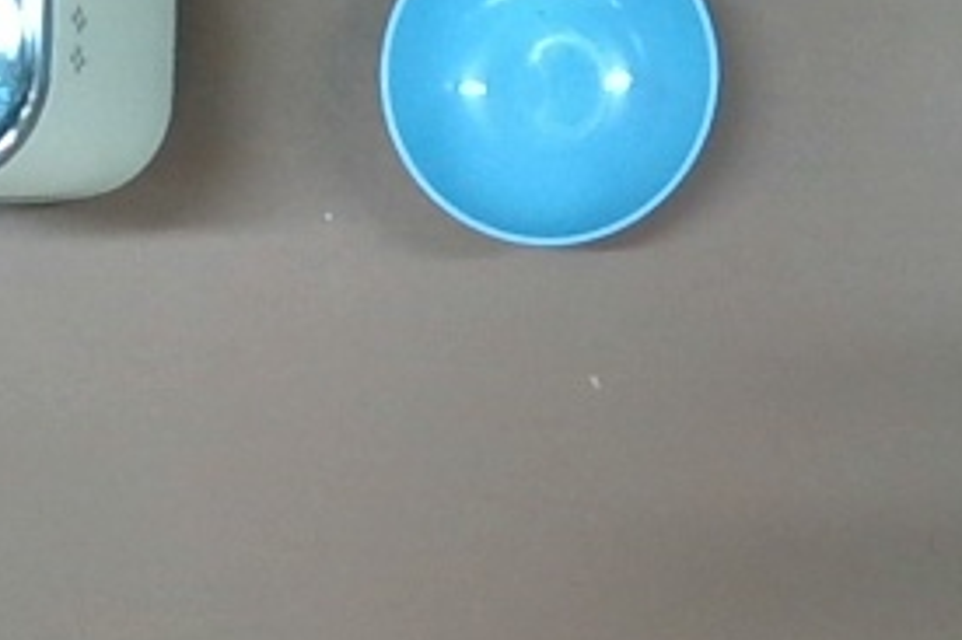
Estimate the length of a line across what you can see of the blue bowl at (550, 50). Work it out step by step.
Actual span: about 13.7 cm
Edges: (383, 73), (715, 73)
Span in pixels = 715 - 383 = 332 px
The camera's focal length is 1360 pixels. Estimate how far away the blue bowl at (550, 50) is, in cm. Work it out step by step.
Distance from the camera = focal length * actual span / span in pixels = 1360 * 13.7 / 332 = 56.1 cm
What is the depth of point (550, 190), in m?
0.578
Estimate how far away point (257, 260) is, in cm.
61.3
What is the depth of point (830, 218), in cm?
60.4
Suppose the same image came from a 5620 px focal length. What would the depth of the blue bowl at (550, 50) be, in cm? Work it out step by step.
Distance from the camera = focal length * actual span / span in pixels = 5620 * 13.7 / 332 = 231.9 cm
